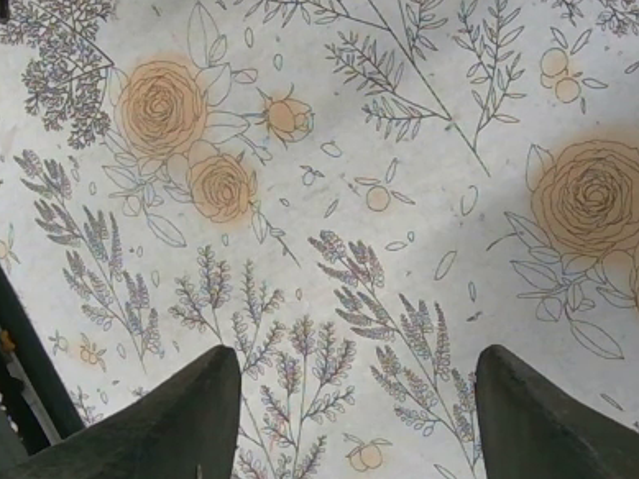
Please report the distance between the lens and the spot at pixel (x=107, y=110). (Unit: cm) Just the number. 30.3
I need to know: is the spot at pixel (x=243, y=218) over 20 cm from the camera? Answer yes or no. yes
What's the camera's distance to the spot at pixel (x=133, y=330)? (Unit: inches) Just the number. 12.1
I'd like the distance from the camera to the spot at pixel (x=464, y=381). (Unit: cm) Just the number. 25.7
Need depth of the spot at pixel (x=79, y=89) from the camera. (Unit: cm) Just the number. 30.8
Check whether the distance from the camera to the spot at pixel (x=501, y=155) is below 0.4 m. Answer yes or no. yes
